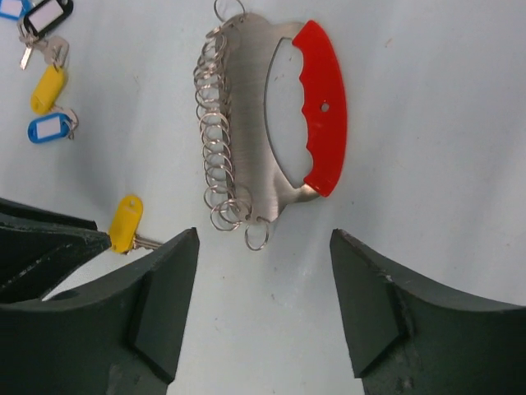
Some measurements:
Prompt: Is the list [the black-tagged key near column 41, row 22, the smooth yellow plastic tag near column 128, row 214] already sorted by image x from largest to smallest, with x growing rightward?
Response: no

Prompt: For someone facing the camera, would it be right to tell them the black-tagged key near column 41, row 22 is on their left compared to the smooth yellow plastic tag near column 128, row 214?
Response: no

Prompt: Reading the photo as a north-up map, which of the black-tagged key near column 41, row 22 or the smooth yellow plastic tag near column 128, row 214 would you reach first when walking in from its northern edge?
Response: the black-tagged key

